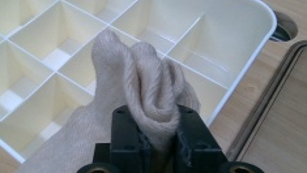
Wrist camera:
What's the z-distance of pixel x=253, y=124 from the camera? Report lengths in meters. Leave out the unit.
0.254
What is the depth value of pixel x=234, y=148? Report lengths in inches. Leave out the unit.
9.4
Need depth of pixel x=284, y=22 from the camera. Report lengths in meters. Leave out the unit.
0.336
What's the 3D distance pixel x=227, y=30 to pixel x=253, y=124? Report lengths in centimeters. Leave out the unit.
8.5
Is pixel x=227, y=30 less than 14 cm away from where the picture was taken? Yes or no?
No.
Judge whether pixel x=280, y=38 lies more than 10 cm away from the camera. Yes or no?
Yes.
